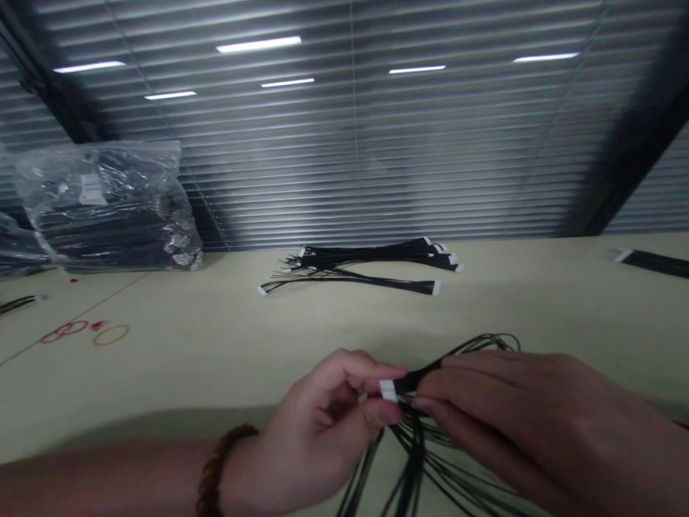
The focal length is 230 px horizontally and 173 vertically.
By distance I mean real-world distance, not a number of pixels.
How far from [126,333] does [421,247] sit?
57.4 centimetres

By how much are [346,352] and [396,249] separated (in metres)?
0.413

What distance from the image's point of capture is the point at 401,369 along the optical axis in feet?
0.463

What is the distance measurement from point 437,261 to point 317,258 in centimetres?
24.8

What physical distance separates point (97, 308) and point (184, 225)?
250 mm

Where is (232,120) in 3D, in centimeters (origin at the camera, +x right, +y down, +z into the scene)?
(-22.6, -37.0, 44.8)

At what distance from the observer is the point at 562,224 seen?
1.926 ft

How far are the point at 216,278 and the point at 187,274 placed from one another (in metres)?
0.079

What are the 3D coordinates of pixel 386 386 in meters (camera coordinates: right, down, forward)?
(0.026, 0.106, 0.143)

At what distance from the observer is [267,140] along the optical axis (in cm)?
48.4

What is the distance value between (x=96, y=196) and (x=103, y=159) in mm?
94

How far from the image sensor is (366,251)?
524mm

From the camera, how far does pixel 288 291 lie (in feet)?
1.288

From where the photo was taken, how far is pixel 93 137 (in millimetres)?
413

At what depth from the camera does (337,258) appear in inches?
19.79

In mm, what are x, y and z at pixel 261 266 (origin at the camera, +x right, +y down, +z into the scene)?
(-179, 23, 475)

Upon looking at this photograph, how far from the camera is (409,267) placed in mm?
454

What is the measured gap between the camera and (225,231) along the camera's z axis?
1.957ft
